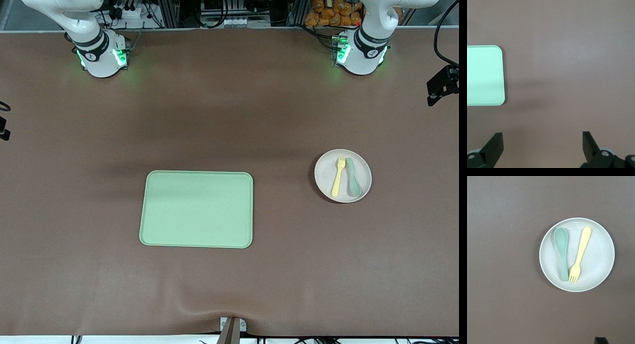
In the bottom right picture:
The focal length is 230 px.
Work out how far the plate at (x=601, y=253) is from the fork at (x=580, y=256). I need it in centimeters.

roughly 5.8 cm

How far does the camera sit from the fork at (x=580, y=256)? I need it in centimeters.

roughly 61.7 cm

How far off is the spoon at (x=561, y=253) from whoever took this picture? I need it in centimeters.

roughly 61.1 cm

Compute the depth of the plate at (x=601, y=253) in camera coordinates. I need it in centimeters.

roughly 62.0 cm

Tell me the distance from the viewpoint to the surface at (x=579, y=343). I need it in centimeters.

roughly 66.3 cm

distance camera the surface at (x=500, y=193)
I need it in centimeters.

roughly 59.8 cm

